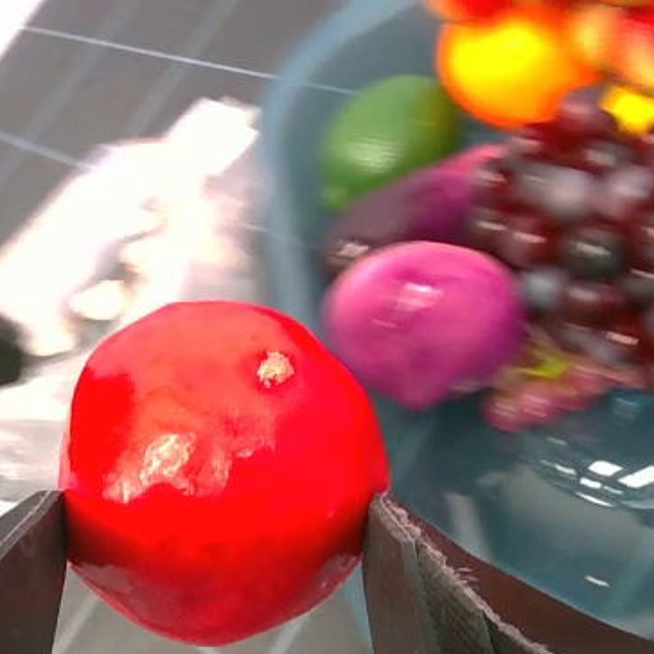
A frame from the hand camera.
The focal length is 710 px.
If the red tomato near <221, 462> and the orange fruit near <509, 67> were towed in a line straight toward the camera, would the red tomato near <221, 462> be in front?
yes
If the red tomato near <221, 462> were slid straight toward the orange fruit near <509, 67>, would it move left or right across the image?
right
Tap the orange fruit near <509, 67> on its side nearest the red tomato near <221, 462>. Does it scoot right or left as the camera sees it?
right
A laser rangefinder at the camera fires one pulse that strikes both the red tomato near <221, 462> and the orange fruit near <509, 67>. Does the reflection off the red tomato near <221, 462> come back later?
no
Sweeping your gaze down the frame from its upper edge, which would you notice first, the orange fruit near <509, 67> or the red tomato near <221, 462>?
the orange fruit
